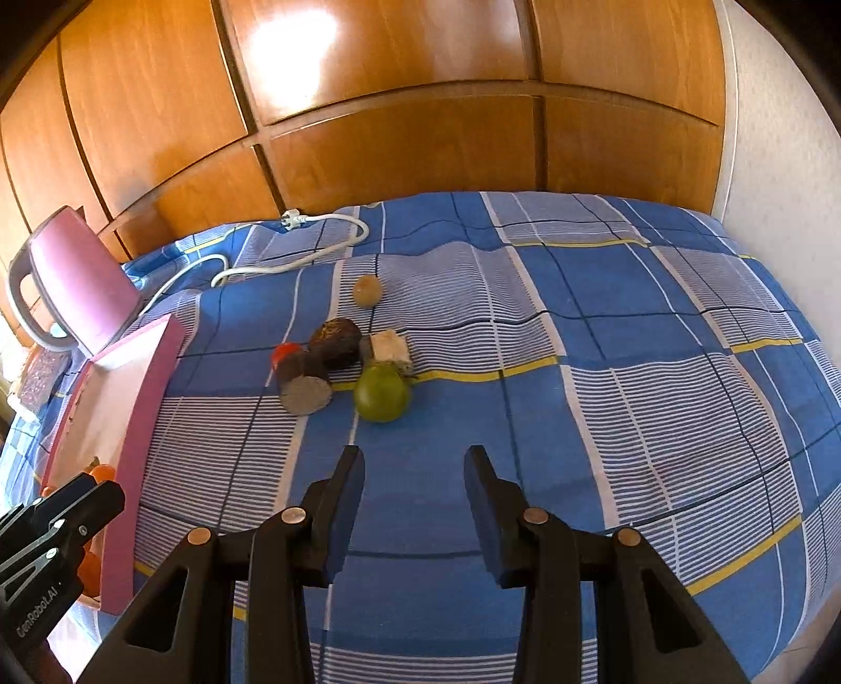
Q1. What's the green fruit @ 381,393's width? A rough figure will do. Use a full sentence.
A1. A grasp on the green fruit @ 381,393 requires a jaw opening of about 3 centimetres.

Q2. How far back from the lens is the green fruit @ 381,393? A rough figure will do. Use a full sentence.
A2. The green fruit @ 381,393 sits 18 centimetres from the camera.

